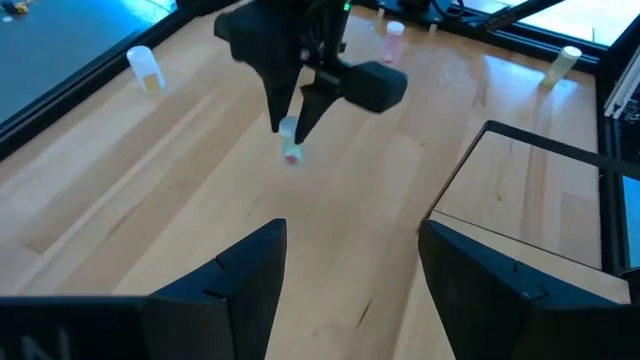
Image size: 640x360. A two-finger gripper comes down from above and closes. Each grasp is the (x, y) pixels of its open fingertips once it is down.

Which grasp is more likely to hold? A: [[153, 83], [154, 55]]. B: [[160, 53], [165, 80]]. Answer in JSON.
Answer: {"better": "A", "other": "slips"}

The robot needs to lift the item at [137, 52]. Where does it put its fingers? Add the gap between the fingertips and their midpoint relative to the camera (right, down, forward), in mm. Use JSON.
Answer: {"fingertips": [[128, 66], [164, 75]], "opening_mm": 59, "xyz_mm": [-257, -163, 468]}

